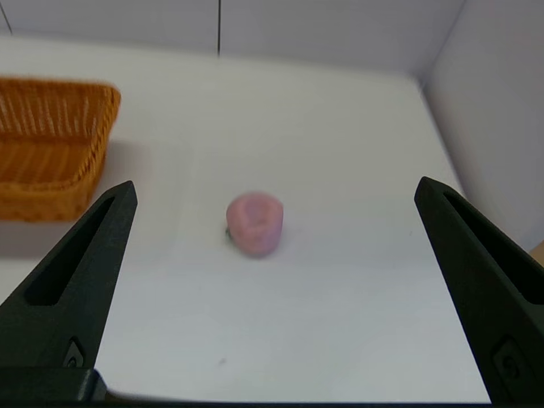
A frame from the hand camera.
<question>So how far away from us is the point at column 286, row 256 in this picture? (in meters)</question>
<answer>0.419</answer>
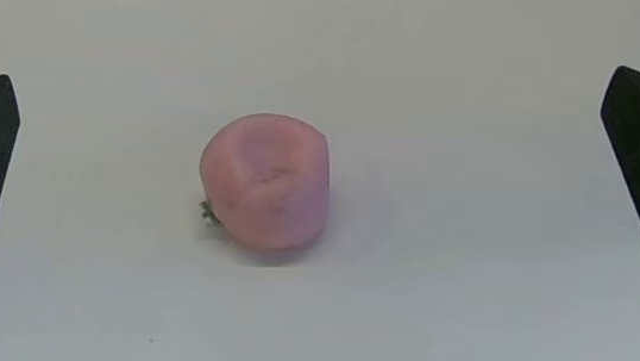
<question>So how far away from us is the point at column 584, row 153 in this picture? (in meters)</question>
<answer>0.432</answer>
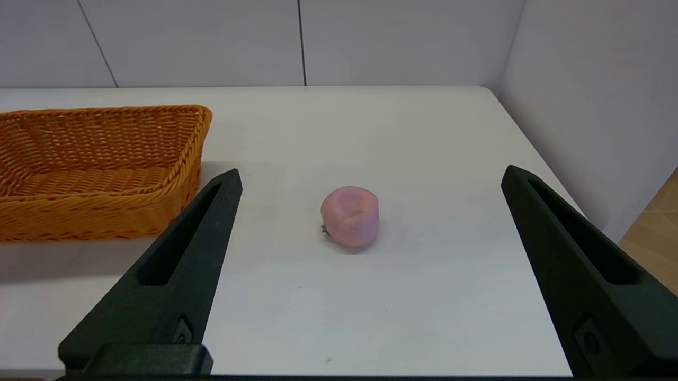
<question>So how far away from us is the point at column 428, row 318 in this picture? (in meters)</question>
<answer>0.302</answer>
